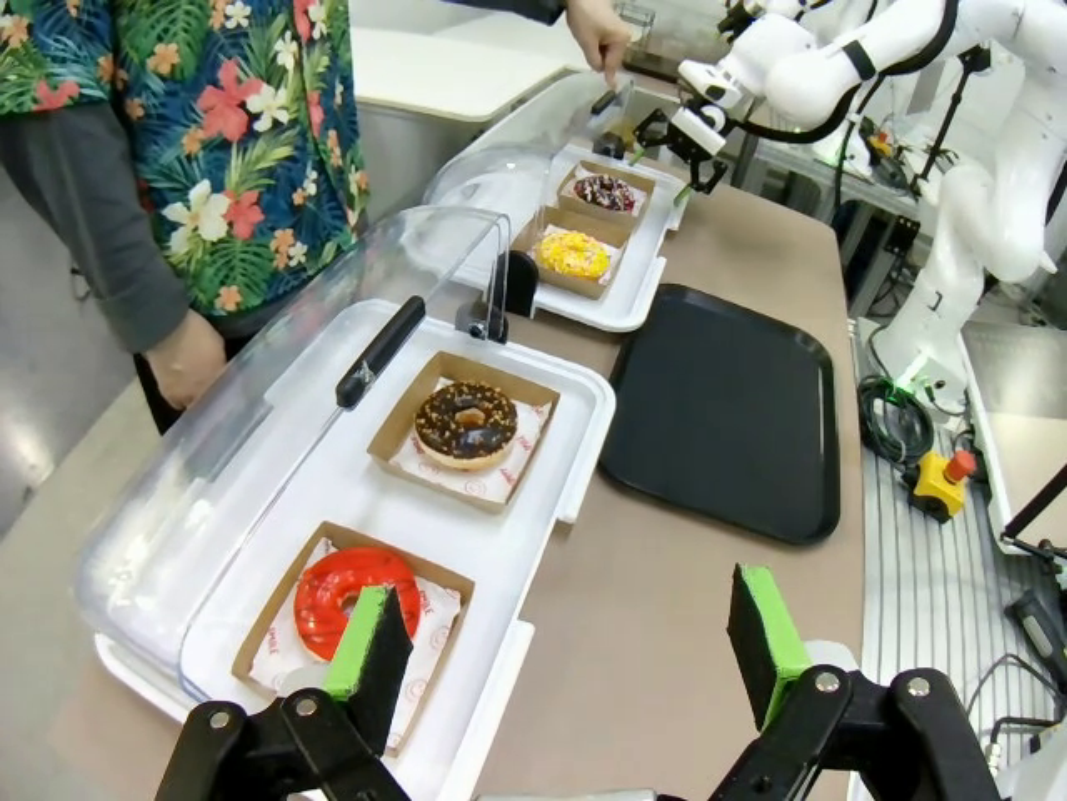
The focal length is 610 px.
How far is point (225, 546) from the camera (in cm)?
29.1
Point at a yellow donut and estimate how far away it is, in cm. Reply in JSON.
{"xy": [572, 254], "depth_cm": 73.6}
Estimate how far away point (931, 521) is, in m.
0.739
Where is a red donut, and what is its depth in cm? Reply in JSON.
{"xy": [330, 584], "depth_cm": 40.4}
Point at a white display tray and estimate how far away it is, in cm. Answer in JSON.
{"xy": [339, 488], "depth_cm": 50.2}
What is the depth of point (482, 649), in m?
0.424
